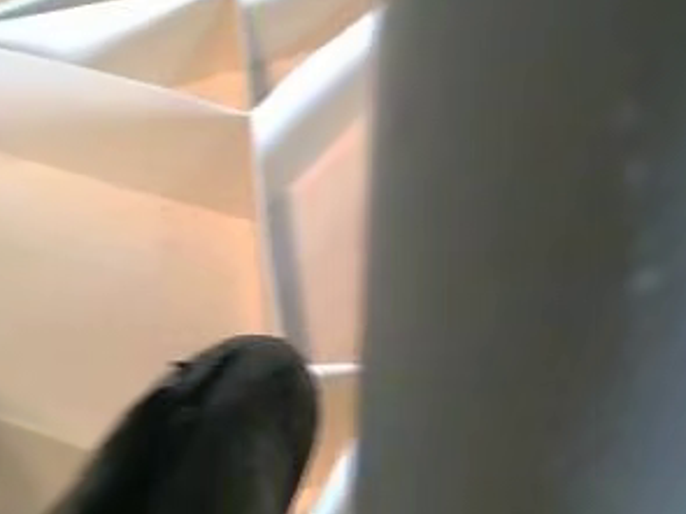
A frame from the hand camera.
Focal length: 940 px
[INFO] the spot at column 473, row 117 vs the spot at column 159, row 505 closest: spot at column 473, row 117
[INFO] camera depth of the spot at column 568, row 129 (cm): 4.8
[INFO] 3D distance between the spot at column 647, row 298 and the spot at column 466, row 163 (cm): 1.3
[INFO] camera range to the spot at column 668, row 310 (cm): 5.0
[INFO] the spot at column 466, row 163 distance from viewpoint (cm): 5.2
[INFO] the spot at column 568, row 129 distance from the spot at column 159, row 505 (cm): 4.3
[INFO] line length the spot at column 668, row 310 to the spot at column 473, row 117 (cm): 1.5
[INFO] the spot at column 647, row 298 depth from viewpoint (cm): 5.0
